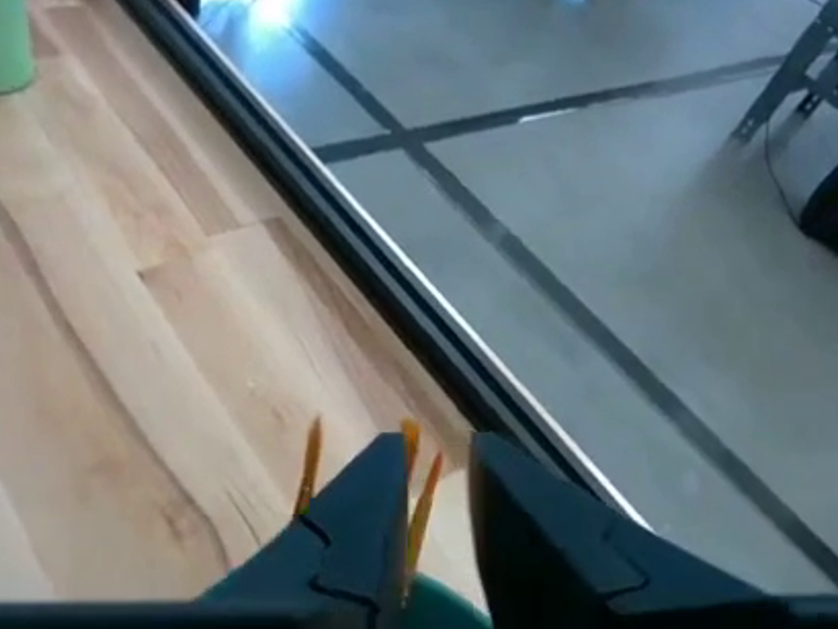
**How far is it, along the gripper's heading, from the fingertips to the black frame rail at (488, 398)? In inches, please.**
7.4

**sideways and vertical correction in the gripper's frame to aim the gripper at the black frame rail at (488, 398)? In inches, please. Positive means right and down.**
(1.4, 2.9)

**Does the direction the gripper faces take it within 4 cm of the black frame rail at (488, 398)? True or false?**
False.

